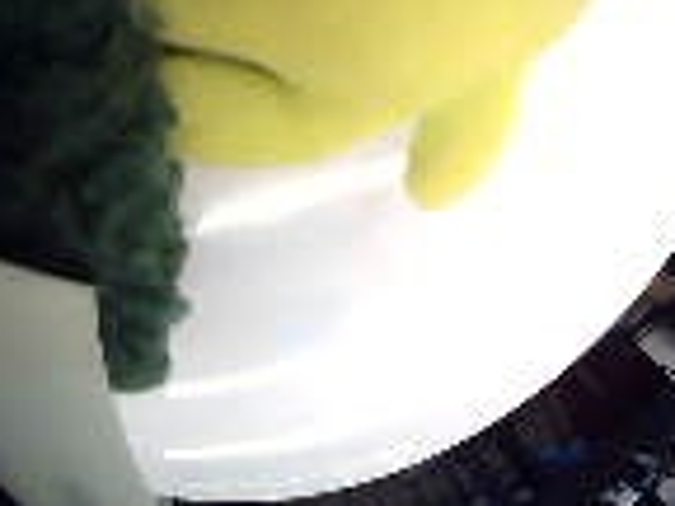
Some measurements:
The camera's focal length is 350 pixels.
1. Say the depth of the point at (639,161).
11.6 cm
2. Distance from camera: which is greater, the point at (414,320) or the point at (236,231)?
the point at (414,320)
3. Which object lies further away from the lens, the point at (602,264) or the point at (325,241)?
the point at (602,264)
4. Give the 3D distance separating the point at (602,264) and the point at (325,241).
14.3 cm
5. what is distance of the point at (278,250) to the camera
10.8 cm
